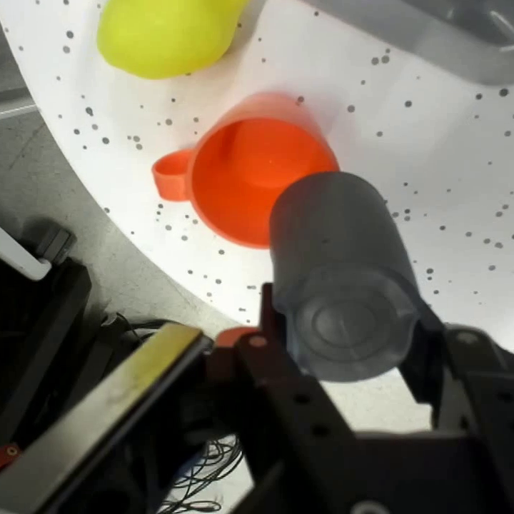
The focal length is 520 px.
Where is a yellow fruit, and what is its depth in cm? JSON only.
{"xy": [166, 36], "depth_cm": 17.6}
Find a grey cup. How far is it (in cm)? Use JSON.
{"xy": [334, 235], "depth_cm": 15.2}
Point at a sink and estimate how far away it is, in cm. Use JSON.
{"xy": [498, 64], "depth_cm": 19.8}
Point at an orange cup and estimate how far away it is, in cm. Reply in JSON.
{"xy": [253, 168], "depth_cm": 23.3}
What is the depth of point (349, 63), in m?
0.206
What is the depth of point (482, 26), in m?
0.193
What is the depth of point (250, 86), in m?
0.215
